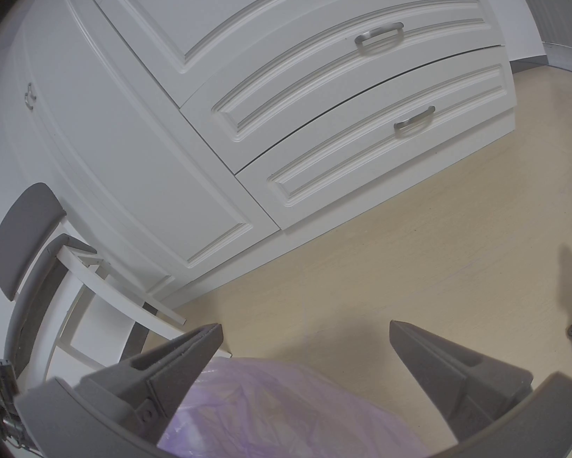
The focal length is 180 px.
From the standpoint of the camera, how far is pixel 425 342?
55 millimetres

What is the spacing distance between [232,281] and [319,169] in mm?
467

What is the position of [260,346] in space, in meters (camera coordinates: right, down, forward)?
(-0.060, 0.256, 0.354)

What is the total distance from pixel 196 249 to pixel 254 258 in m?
0.178

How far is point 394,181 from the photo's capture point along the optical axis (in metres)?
0.392

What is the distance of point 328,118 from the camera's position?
12.47 inches

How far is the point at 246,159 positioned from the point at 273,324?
1.189 ft

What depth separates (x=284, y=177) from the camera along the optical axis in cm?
39.4

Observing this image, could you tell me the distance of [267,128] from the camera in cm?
33.2

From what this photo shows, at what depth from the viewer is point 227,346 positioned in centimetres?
40.9

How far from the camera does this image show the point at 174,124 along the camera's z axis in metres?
0.321

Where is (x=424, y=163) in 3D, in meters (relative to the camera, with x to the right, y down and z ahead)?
(0.334, -0.163, 0.357)

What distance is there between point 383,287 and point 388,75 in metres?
0.403

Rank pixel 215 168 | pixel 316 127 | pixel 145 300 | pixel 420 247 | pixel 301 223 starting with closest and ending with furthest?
pixel 420 247 → pixel 316 127 → pixel 215 168 → pixel 301 223 → pixel 145 300

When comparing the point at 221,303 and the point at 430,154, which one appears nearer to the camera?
the point at 430,154

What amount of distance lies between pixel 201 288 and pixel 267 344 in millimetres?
422

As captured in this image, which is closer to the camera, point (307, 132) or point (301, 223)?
point (307, 132)

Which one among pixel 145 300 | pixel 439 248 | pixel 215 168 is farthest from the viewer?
pixel 145 300

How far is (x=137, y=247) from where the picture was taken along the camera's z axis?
526 mm

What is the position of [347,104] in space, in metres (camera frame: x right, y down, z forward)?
(0.114, -0.240, 0.298)

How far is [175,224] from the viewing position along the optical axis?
0.471 m

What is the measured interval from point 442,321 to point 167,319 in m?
1.022

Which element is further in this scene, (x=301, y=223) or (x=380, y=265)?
(x=301, y=223)
